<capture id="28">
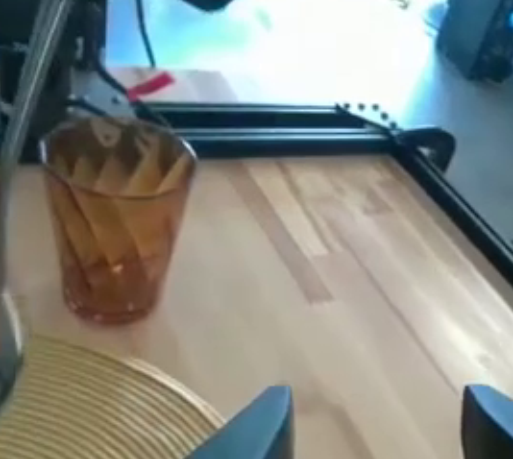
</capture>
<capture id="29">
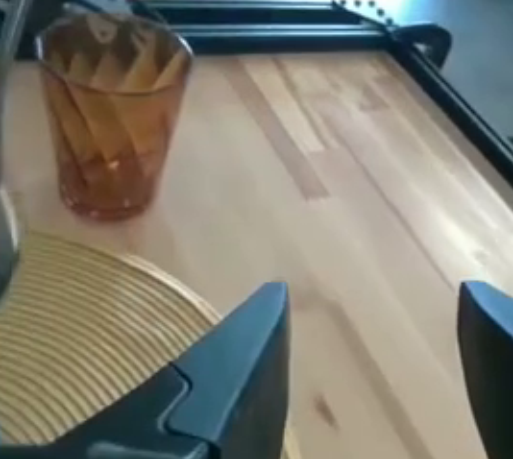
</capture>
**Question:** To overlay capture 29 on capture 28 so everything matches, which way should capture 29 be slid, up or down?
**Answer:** down

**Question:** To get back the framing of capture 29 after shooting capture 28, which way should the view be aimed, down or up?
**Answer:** down

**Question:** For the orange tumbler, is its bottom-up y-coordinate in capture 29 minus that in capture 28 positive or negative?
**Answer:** positive

